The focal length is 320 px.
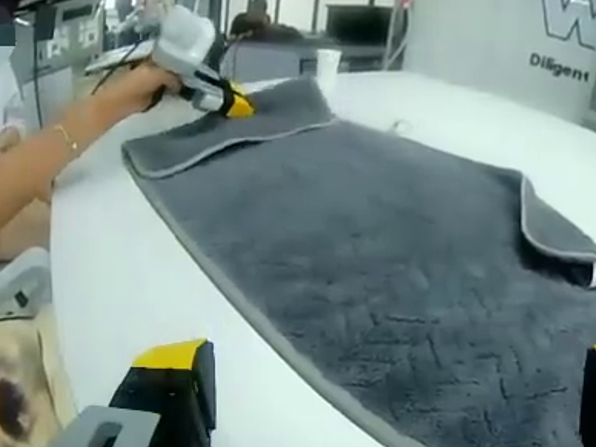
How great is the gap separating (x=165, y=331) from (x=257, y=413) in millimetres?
81

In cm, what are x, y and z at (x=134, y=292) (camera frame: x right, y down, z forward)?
(-12.4, 5.1, 21.5)

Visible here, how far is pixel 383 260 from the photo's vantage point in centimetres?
23.1

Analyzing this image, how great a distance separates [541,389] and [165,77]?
1.556 feet

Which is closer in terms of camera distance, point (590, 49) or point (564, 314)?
point (564, 314)

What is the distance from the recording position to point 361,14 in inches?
123.30

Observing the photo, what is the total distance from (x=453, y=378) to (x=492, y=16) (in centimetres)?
285.3

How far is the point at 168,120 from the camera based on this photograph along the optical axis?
552mm

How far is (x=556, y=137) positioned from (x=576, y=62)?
2022 mm

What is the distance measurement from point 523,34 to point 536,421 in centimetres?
279.8

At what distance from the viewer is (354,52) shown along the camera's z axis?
254.5 centimetres

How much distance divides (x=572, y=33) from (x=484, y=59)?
807 millimetres

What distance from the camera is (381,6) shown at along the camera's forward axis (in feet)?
9.590

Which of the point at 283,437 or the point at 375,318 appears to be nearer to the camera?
the point at 283,437

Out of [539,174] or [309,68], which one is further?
[309,68]

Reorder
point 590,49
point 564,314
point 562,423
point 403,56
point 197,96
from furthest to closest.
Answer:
point 403,56 > point 590,49 > point 197,96 > point 564,314 > point 562,423

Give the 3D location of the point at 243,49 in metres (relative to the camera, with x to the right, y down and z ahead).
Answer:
(-0.550, -1.443, 2.491)

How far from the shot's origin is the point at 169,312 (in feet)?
0.664

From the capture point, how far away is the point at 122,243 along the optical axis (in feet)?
0.858

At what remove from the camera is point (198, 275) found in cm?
23.2

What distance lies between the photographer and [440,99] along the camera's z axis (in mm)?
748

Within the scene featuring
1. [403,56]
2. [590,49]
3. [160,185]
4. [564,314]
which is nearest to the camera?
[564,314]

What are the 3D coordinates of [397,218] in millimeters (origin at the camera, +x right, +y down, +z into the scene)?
(86, -4, 274)
